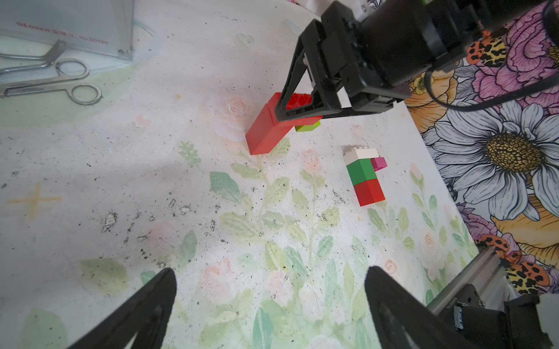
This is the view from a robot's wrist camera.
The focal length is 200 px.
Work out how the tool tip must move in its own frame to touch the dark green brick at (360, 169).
6.3 inches to the right, 3.0 inches down, 10.2 inches forward

